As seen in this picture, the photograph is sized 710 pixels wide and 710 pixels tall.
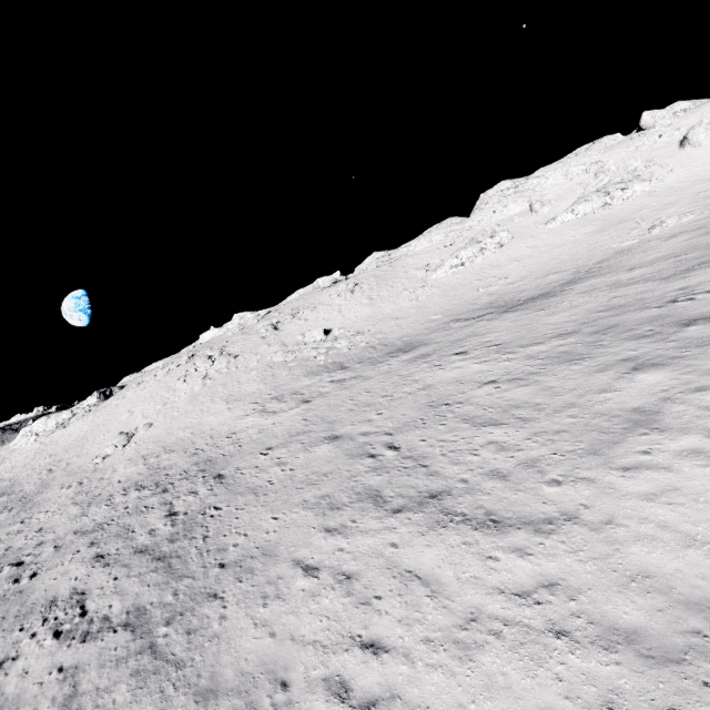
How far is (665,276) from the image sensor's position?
21.4 meters

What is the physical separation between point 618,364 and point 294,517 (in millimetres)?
14396

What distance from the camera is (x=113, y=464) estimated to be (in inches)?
1169

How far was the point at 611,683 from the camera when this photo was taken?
6.14 meters

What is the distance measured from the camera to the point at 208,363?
139ft

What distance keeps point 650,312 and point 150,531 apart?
26.0m

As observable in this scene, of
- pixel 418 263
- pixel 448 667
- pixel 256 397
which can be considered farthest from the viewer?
pixel 418 263

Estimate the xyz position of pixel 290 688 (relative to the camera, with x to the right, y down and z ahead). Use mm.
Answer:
(-1440, 7399, 7879)

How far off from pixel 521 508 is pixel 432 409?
7.42 meters

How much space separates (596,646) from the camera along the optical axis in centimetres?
671

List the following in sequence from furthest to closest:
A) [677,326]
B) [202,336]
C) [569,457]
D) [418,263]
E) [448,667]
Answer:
[202,336]
[418,263]
[677,326]
[569,457]
[448,667]

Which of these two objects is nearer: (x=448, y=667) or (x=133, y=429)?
(x=448, y=667)

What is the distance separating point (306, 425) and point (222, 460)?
5.38 meters

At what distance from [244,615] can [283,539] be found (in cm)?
265

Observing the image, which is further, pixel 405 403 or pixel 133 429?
pixel 133 429

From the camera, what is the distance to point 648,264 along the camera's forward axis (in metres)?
25.7

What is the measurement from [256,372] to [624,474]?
3258 centimetres

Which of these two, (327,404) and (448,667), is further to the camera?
(327,404)

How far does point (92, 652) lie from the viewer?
10.5 metres

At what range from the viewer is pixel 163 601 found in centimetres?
1158

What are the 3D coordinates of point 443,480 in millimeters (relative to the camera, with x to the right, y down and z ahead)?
(3102, 4428, 12484)

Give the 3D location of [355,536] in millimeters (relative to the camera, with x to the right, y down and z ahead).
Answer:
(18, 5872, 11492)

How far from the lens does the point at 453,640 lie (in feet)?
25.1
